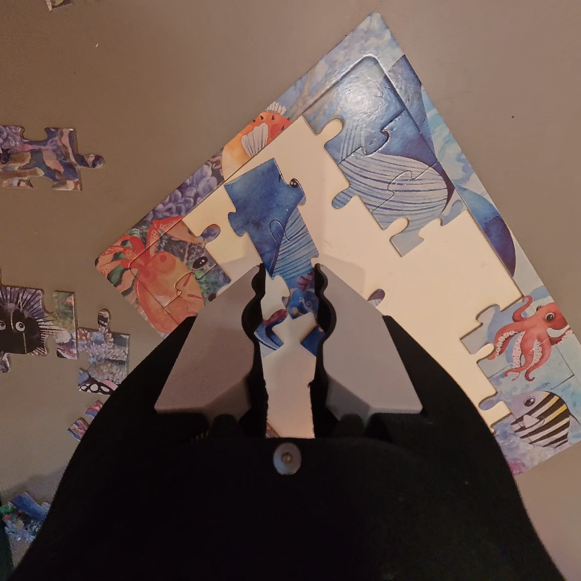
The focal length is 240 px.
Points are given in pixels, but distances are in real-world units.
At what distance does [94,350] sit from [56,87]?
15.8 cm

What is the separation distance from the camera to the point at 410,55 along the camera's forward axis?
0.133 metres

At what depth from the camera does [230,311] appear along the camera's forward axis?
9.5 cm

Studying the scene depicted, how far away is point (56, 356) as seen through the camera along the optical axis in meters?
0.169

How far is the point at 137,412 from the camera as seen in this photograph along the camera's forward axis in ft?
0.200

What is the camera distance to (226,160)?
0.144m

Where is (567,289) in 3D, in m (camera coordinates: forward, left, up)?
(0.155, -0.176, 0.001)

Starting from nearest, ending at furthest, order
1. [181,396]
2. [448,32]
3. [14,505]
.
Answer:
[181,396], [448,32], [14,505]

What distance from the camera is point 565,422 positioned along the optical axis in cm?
17.2

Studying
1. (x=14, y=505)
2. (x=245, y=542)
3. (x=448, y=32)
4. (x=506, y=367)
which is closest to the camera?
(x=245, y=542)

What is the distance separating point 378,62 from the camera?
13.4 cm

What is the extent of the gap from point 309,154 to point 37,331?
8.33 inches

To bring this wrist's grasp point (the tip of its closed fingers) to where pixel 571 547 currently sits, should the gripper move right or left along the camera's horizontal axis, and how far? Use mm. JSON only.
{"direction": "right", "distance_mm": 221}

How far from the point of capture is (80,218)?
5.96 inches

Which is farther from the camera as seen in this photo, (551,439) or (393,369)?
(551,439)

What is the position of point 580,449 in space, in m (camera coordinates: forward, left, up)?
(0.176, -0.209, -0.115)

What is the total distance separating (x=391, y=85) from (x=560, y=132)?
0.101 meters

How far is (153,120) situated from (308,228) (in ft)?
0.355

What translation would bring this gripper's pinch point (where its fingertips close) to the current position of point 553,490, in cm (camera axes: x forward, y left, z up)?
(3.0, -19.6, -16.4)

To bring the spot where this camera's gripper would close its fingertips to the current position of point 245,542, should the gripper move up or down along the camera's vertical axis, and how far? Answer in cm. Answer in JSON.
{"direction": "down", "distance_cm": 5.6}

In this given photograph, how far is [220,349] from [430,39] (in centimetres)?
19.0

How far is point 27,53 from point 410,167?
0.224m

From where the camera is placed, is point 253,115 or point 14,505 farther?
point 14,505

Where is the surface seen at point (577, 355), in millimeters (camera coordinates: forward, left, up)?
(163, -192, -44)

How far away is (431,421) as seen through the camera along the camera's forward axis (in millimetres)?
60

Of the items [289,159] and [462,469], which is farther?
[289,159]

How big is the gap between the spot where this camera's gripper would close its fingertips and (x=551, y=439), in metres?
0.223
